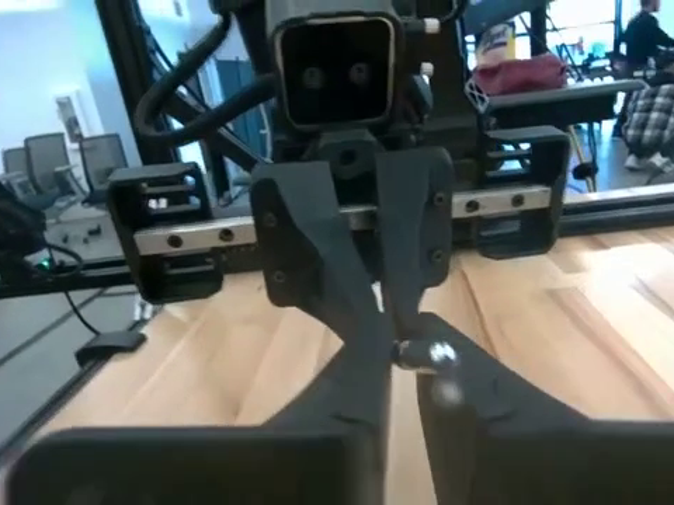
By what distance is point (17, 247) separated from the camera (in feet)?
2.00

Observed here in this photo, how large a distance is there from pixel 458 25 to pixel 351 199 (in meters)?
0.37

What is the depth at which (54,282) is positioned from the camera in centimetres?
61.6

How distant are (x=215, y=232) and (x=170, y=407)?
0.660 ft

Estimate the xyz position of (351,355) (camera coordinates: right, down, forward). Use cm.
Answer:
(0.3, 1.8, 8.0)

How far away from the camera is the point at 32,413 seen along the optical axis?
0.35m

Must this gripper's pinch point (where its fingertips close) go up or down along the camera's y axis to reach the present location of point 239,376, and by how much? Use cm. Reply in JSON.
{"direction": "down", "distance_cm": 7.7}

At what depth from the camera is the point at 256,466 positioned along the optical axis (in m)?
0.04

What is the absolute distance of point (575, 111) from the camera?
820 millimetres

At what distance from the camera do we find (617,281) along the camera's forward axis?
0.40 meters

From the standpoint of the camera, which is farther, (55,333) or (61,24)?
(61,24)

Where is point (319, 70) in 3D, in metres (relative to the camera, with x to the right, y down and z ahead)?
(-0.007, -0.073, 0.183)

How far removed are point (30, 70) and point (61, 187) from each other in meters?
1.15

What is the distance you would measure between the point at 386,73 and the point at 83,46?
17.350 feet

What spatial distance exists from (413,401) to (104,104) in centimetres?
516.2

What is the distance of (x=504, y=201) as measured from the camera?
0.637ft

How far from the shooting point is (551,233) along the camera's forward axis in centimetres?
20.3

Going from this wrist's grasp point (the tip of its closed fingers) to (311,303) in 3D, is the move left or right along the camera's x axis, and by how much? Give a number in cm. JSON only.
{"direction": "left", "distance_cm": 2.5}

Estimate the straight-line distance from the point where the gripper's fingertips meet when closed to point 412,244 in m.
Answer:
0.04

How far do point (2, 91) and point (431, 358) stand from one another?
219.64 inches

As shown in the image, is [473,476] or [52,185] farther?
[52,185]

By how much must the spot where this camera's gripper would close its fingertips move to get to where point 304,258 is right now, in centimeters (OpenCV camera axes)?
(-2.8, -1.7, 6.0)

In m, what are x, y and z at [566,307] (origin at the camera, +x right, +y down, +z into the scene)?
(0.194, 0.047, 0.373)

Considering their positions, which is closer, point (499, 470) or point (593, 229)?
point (499, 470)

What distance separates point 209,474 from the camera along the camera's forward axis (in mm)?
36

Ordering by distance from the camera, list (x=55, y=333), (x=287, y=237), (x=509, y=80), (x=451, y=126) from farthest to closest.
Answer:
1. (x=55, y=333)
2. (x=509, y=80)
3. (x=451, y=126)
4. (x=287, y=237)

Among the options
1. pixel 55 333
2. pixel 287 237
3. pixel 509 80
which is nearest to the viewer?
pixel 287 237
